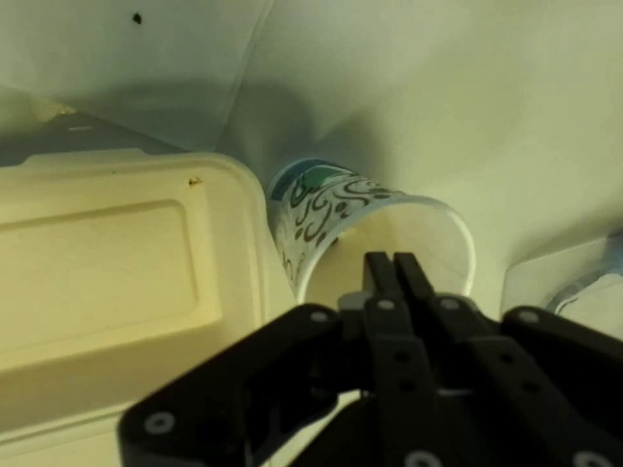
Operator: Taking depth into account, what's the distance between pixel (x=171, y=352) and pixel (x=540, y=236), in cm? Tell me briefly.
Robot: Best guess: 29.7 centimeters.
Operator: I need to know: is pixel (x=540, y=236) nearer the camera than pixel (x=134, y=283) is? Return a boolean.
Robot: false
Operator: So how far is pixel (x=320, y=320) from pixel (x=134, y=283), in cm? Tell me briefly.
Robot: 20.2 centimeters
